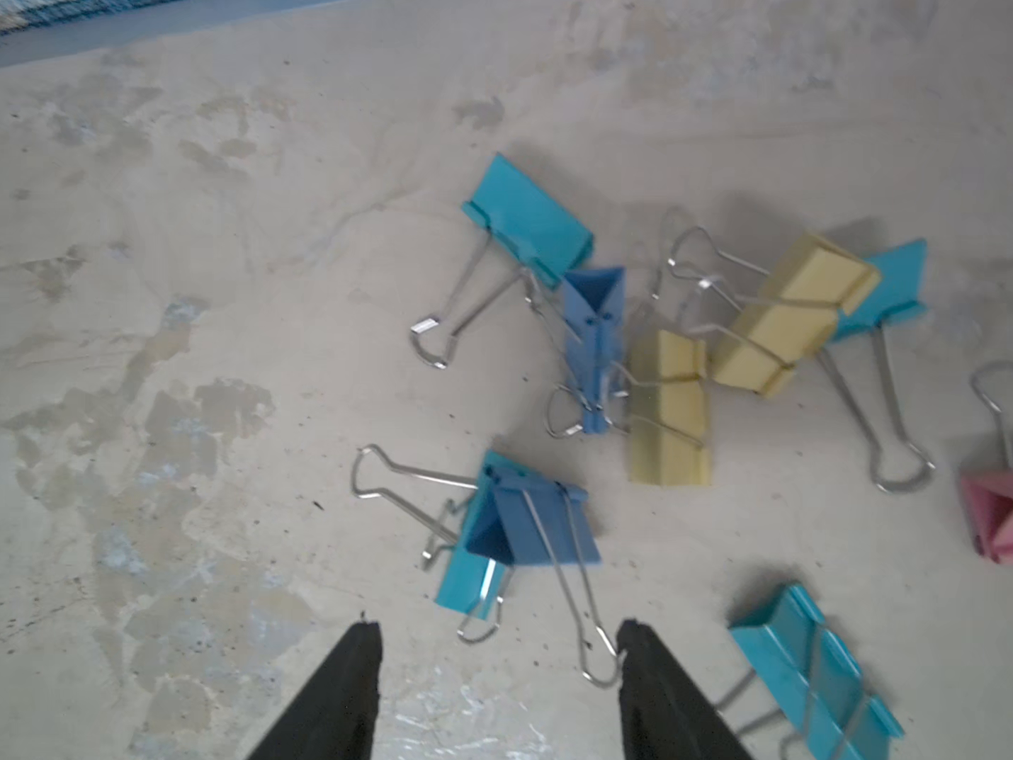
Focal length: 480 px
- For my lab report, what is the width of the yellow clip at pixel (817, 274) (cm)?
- 2.8 cm
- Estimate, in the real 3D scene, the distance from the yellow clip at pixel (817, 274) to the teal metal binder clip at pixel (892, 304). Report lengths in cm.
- 5.2 cm
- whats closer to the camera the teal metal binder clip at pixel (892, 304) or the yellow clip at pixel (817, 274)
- The yellow clip
